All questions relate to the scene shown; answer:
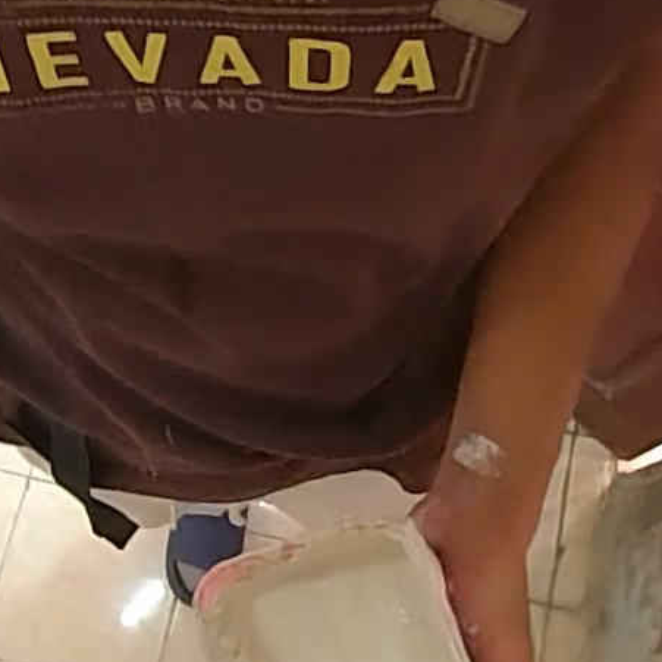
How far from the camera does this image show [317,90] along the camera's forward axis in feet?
0.909

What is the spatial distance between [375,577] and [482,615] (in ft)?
0.173

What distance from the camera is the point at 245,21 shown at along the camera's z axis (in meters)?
0.252

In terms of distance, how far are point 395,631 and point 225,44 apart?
291 millimetres

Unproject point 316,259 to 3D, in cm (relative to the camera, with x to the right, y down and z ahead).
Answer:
(-0.7, -2.9, 38.1)

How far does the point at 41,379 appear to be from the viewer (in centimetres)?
46.6

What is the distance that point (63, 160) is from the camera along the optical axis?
0.986 ft

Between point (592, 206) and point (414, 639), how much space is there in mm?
216

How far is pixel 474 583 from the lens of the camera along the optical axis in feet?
1.397

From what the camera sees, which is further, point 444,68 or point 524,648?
point 524,648

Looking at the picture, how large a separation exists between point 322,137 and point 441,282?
0.147 m

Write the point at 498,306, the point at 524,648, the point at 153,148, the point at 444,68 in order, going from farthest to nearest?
the point at 498,306
the point at 524,648
the point at 153,148
the point at 444,68

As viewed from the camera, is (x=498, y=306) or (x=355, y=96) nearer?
(x=355, y=96)

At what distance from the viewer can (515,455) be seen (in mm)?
449

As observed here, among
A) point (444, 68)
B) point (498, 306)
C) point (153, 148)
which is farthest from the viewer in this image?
point (498, 306)

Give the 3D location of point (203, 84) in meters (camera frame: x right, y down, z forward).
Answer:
(-0.039, -0.074, 0.275)

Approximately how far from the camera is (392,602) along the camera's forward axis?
1.426 feet

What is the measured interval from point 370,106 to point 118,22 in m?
0.079

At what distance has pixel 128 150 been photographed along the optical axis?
0.301 m

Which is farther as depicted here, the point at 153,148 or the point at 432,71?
the point at 153,148

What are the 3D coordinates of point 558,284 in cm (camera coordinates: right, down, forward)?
(10.6, -2.2, 44.6)

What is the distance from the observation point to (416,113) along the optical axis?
290 millimetres

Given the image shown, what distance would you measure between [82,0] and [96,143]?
0.060 metres
